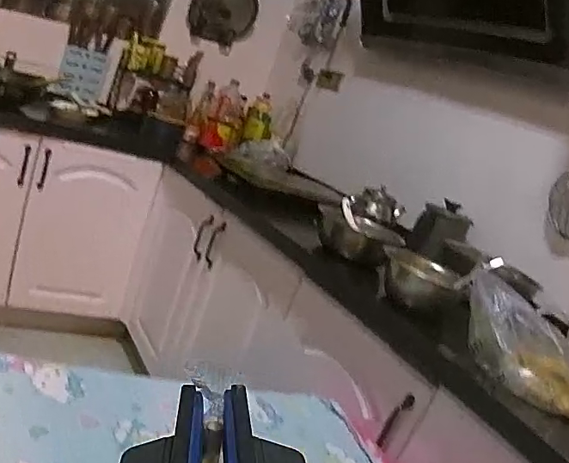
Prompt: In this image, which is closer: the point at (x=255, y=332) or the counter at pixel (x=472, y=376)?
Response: the counter at pixel (x=472, y=376)

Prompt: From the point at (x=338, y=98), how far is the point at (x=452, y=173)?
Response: 0.6 m

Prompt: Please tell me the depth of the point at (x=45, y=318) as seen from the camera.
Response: 1.6 m

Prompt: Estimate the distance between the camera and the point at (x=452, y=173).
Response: 1.4 m

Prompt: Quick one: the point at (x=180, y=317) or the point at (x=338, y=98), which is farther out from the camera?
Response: the point at (x=338, y=98)

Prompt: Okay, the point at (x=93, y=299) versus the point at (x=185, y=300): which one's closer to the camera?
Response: the point at (x=185, y=300)

